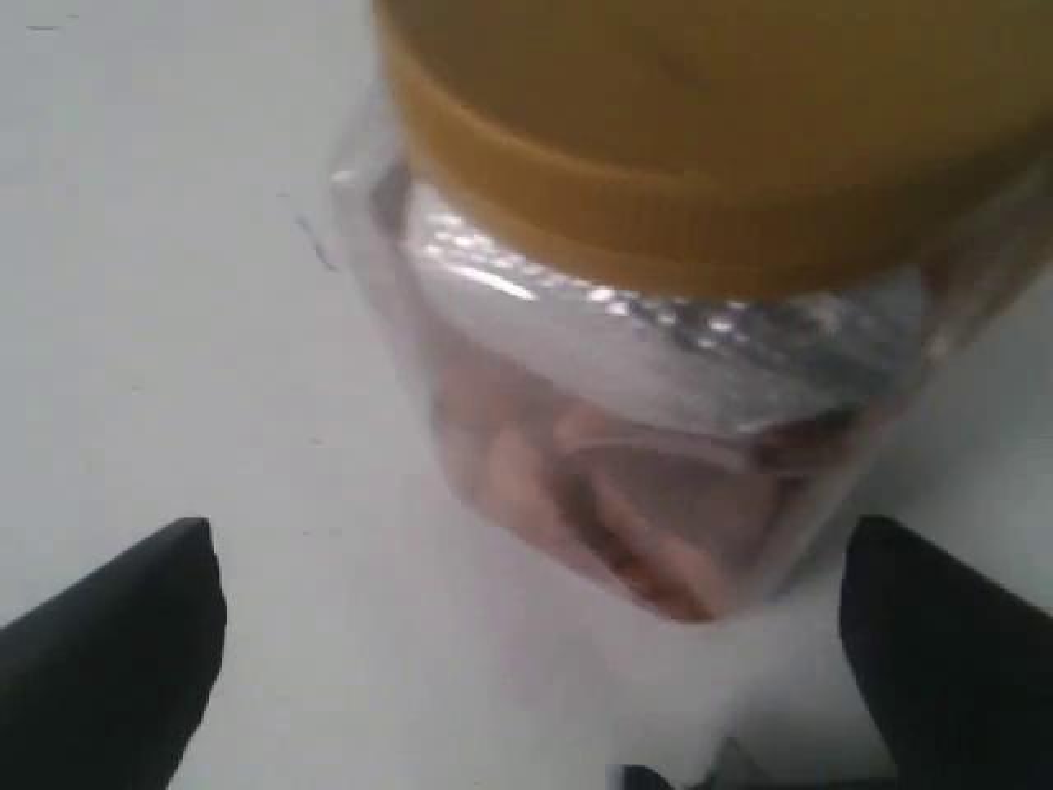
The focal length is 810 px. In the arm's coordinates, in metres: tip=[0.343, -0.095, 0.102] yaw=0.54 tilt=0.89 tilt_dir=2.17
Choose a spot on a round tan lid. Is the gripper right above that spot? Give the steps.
Round tan lid: pixel (693, 148)
Going straight down, the gripper lands at: (558, 676)
Offset right in the picture: about 0.018 m
Offset up in the picture: about 0.021 m
Picture right, in the arm's axes = (cos(yaw), sin(yaw)) = (cos(0.54), sin(0.54)) = (0.858, 0.514)
Picture up, in the arm's axes = (-sin(yaw), cos(yaw)) = (-0.514, 0.858)
Move = offset right * picture right + offset up * picture up = 0.018 * (0.858, 0.514) + 0.021 * (-0.514, 0.858) = (0.005, 0.027) m
New position = tip + move = (0.343, -0.095) + (0.005, 0.027) = (0.348, -0.068) m
Length of the move = sqrt(0.005^2 + 0.027^2) = 0.027 m
Lined up (within 0.02 m)? 0.027 >= 0.02, so no
